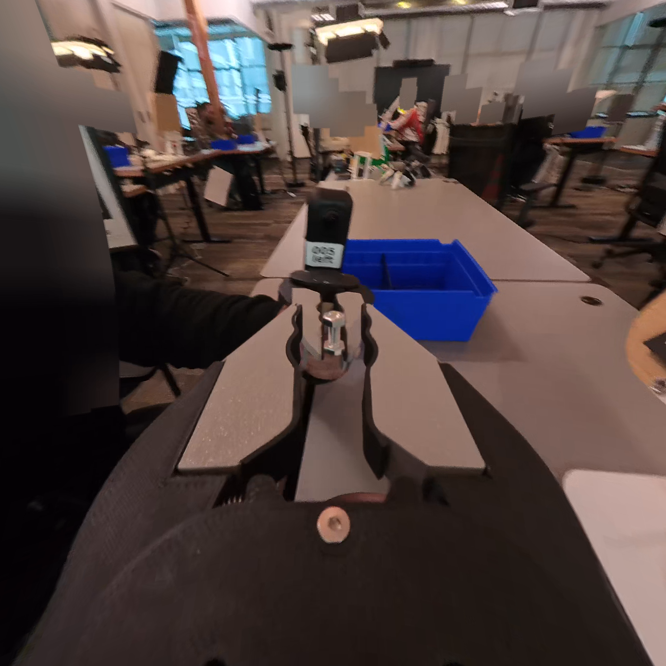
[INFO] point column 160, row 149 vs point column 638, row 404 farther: point column 160, row 149
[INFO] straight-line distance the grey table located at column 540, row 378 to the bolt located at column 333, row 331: 0.37 metres
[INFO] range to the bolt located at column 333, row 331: 0.18 metres
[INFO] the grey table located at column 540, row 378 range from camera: 0.40 metres
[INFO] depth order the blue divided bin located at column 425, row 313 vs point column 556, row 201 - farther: point column 556, row 201
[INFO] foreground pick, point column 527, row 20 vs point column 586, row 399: point column 586, row 399
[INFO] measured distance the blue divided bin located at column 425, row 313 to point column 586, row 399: 0.23 metres
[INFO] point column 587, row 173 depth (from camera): 4.85 metres
